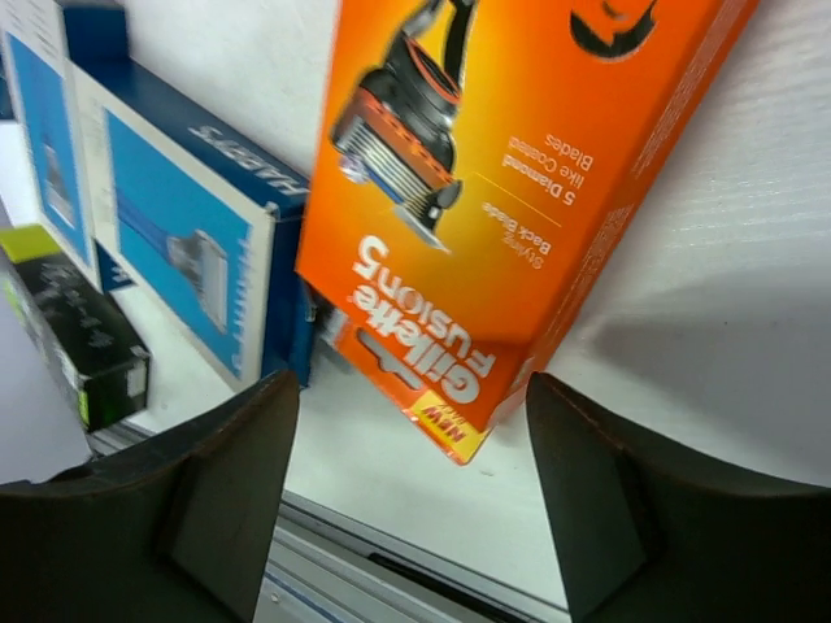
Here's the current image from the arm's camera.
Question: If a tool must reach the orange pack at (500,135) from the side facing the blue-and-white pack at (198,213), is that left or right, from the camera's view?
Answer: left

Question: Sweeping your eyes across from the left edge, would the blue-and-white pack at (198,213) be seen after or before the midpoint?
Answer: before

